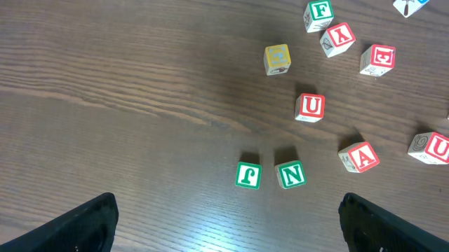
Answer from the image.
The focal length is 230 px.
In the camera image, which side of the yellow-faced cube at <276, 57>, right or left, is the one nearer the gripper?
left
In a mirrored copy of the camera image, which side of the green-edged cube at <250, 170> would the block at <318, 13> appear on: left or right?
left
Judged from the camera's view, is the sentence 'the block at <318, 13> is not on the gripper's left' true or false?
true
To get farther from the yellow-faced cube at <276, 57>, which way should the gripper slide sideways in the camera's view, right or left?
left
